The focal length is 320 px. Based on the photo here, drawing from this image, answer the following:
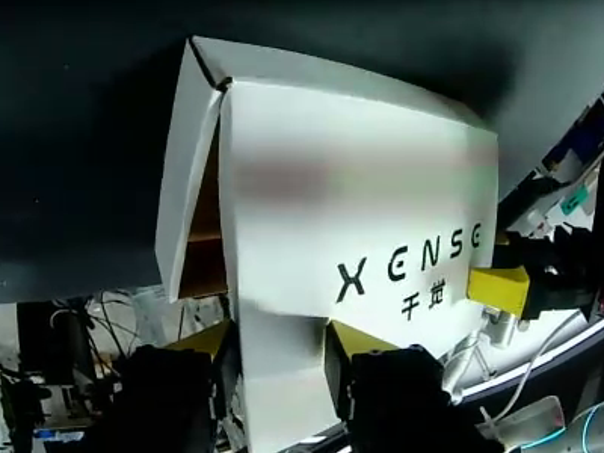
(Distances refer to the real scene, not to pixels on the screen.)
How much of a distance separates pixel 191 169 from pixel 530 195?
127.7cm

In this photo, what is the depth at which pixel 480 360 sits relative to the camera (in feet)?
5.54

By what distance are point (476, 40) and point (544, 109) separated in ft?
0.81

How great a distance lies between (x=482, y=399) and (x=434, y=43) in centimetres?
596.7

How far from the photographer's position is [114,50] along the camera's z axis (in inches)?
3.37

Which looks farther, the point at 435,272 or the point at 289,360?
the point at 435,272

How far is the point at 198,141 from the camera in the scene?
95 mm

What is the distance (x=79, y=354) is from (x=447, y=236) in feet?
4.85

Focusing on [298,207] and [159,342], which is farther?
[159,342]

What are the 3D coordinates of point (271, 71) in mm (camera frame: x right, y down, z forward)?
(-10, -52, 98)

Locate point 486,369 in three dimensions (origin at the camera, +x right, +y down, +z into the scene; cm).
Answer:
(116.9, 91.0, 162.1)

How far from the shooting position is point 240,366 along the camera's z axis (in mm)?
119

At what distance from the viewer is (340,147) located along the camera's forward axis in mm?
114

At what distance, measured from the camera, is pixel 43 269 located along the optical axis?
0.16 meters

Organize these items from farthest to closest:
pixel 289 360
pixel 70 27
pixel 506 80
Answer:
pixel 506 80 > pixel 289 360 > pixel 70 27

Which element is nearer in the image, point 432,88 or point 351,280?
point 351,280

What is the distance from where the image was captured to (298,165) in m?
0.10

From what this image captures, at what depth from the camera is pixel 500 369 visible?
13.947 feet

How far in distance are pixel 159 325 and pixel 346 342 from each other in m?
1.02

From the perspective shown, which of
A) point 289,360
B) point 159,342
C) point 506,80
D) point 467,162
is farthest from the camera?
point 159,342

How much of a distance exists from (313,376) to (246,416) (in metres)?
0.04

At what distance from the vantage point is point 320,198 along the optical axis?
11.4cm

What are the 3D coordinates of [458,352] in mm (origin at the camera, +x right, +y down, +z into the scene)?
(716, 582, 1253)
